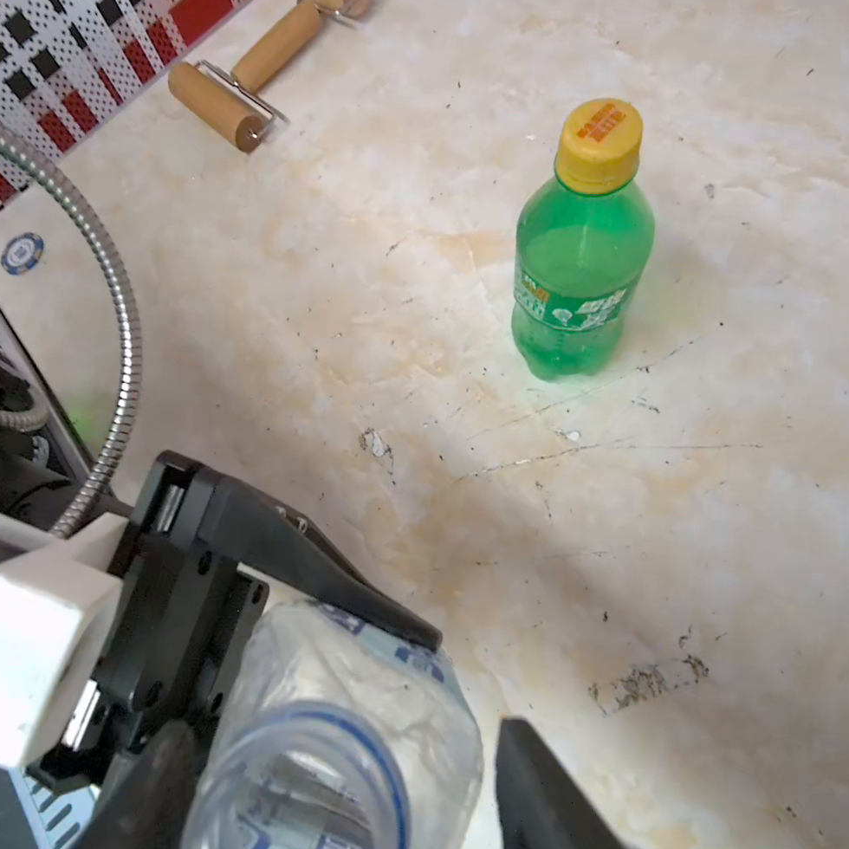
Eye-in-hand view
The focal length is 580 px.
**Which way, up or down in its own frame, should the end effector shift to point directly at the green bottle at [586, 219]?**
Move the gripper up.

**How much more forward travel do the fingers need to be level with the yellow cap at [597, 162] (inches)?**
Approximately 7.2 in.

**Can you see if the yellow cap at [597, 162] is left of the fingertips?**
No

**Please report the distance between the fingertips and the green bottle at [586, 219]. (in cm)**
I estimate 23.0 cm.

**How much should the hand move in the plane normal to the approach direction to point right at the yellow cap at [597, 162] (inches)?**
Shift 3.7 in to the right and 2.9 in up.

